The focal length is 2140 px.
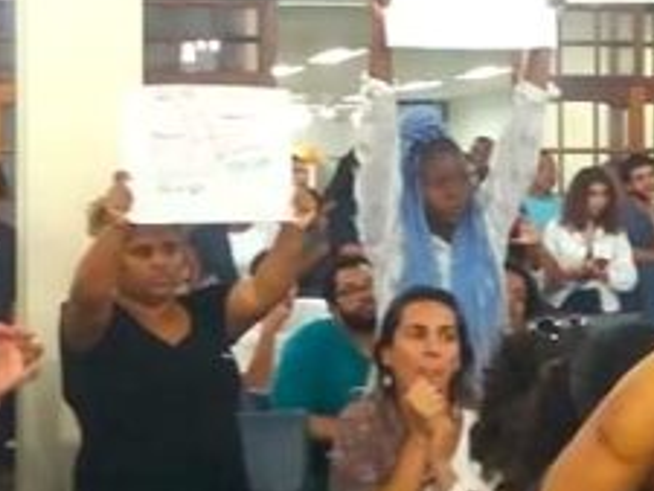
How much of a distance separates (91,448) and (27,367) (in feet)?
4.95

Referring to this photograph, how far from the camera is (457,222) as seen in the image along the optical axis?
15.7 ft

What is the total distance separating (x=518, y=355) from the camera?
3.61 metres

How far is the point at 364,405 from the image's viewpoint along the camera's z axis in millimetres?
3931

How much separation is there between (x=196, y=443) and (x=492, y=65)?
203 inches

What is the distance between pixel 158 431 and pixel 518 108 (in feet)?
3.85

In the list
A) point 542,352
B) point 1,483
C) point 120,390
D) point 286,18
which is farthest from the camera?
point 286,18

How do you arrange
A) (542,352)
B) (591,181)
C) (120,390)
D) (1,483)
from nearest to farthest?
(542,352), (120,390), (1,483), (591,181)

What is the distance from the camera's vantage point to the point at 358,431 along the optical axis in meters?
3.85

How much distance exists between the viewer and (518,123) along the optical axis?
4751 millimetres

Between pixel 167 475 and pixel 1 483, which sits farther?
pixel 1 483

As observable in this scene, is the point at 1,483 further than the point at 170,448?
Yes

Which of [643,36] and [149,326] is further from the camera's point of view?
[643,36]

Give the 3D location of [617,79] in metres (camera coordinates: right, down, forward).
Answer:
(1.56, -0.89, 11.42)

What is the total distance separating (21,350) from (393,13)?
187 cm

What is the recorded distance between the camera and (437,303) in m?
3.95

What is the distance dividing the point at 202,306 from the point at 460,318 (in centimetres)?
53

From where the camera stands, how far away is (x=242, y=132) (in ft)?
13.7

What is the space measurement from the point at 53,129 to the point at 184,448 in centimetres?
89

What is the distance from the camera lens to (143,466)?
414 centimetres

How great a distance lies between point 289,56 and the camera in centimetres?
1102

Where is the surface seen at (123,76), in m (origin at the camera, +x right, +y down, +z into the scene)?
(-0.45, -0.37, 4.72)

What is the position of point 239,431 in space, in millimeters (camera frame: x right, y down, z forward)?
(-178, 381, 4379)
